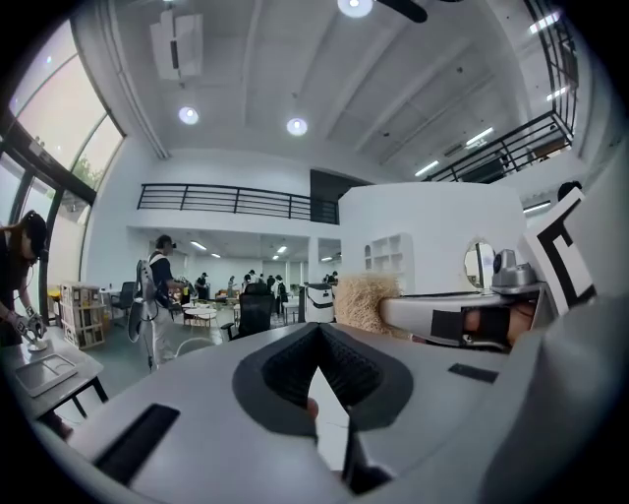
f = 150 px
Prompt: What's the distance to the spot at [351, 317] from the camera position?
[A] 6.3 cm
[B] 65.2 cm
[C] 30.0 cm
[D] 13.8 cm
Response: D

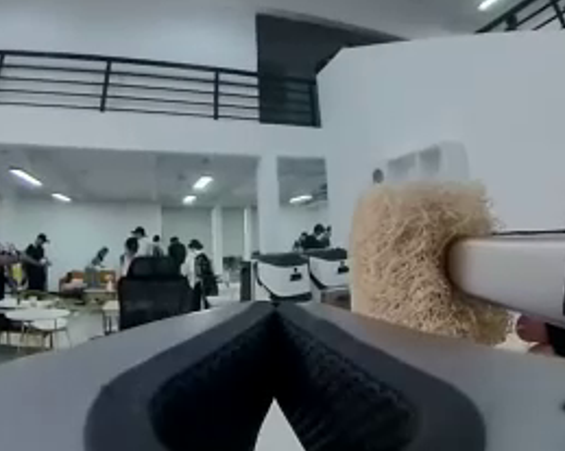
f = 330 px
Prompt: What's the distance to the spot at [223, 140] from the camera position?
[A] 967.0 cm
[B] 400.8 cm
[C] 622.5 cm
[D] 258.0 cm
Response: B

